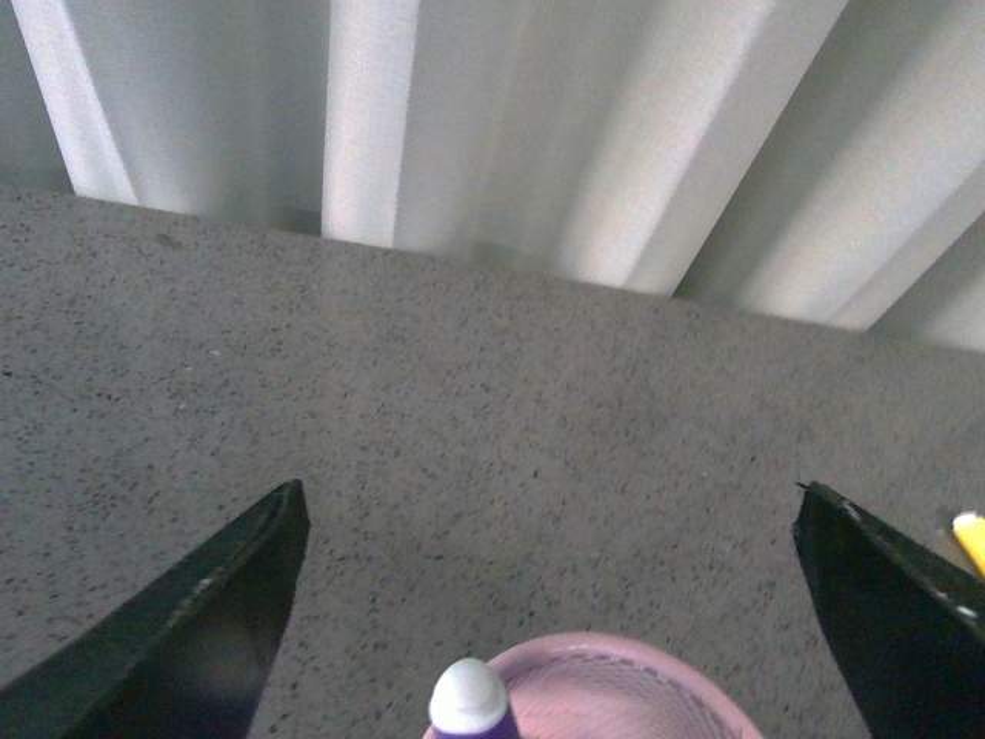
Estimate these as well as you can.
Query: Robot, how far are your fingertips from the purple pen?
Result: Approx. 38mm.
